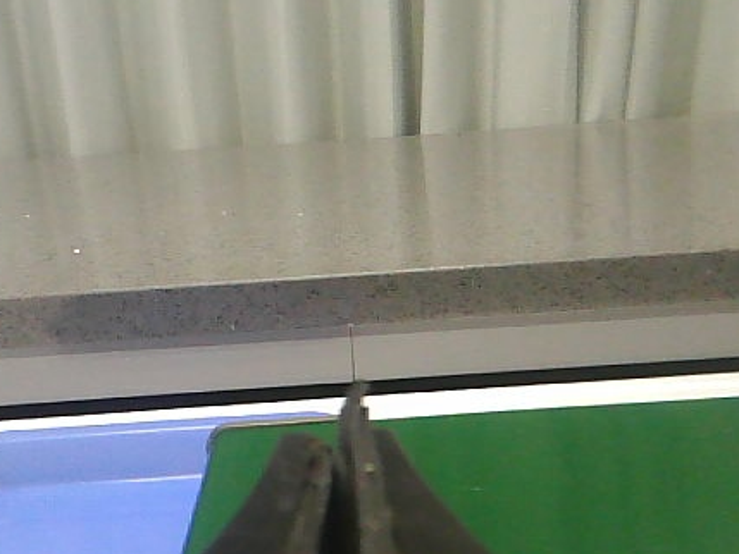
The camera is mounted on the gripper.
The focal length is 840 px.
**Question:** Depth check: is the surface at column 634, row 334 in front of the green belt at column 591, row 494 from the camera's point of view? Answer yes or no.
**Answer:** No

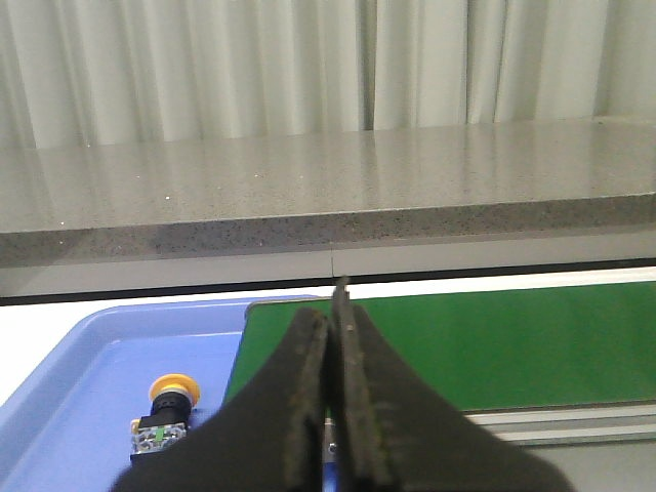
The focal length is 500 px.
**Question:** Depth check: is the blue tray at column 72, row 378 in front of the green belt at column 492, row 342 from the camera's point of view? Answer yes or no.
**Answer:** No

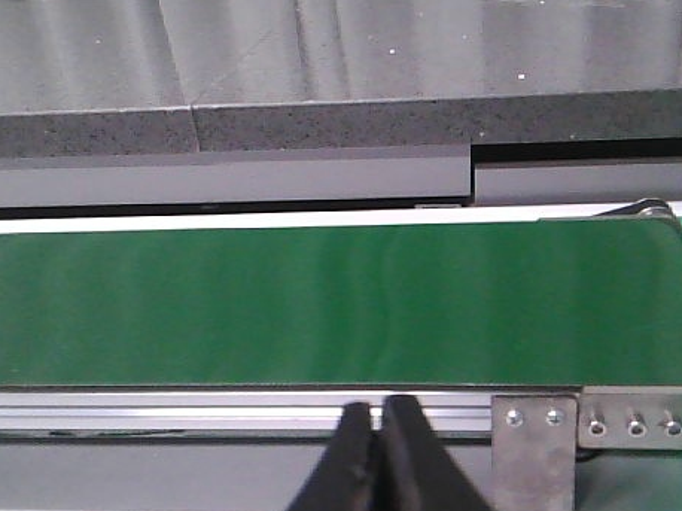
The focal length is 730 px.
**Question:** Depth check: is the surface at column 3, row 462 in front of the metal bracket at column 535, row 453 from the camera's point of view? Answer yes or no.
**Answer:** No

